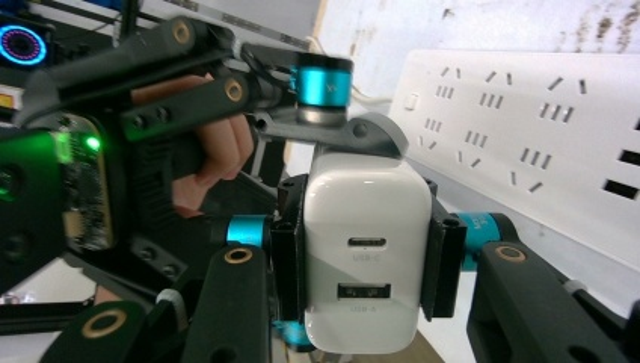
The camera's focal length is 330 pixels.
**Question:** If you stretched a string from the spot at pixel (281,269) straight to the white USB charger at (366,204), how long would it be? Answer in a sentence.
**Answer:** It comes to 25 mm.

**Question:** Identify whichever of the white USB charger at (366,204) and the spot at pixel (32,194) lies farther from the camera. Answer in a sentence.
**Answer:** That's the spot at pixel (32,194).

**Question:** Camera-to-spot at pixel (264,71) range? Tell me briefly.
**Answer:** Around 95 mm.

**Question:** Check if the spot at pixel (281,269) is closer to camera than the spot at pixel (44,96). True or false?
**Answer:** True.

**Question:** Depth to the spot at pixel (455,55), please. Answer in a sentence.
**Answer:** That's 237 mm.

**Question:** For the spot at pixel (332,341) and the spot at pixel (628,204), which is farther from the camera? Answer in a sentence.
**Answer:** The spot at pixel (628,204) is farther.

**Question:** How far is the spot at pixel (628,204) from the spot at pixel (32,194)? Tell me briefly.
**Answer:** Estimated: 222 mm.

